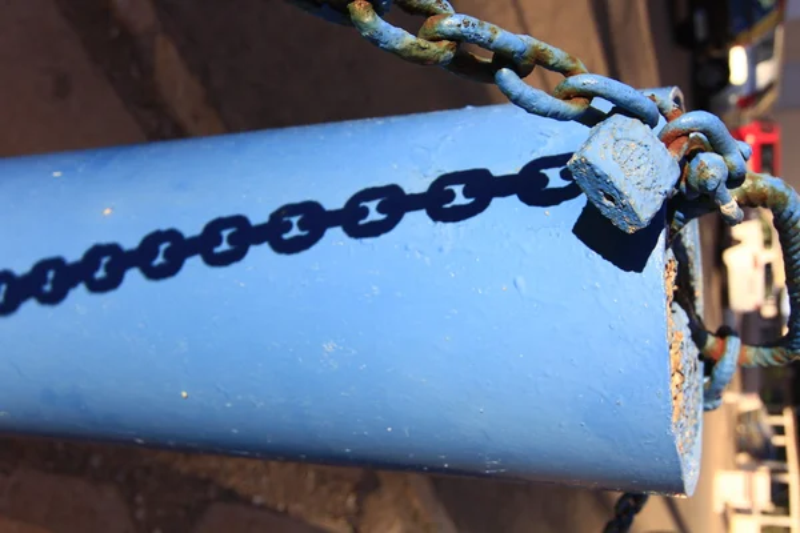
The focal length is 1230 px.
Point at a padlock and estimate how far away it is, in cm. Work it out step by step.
Pixel: (624, 172)
Edge pixels: (602, 123), (648, 224)
Size in the image = sqrt((648 - 602)^2 + (224 - 123)^2) = 111 px
True size ≈ 5.5 cm
Depth = focal length * true size / size in the image = 1230 * 5.5 / 111 = 60.9 cm
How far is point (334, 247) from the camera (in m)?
0.68
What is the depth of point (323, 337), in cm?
67.5
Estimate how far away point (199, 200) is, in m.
0.71
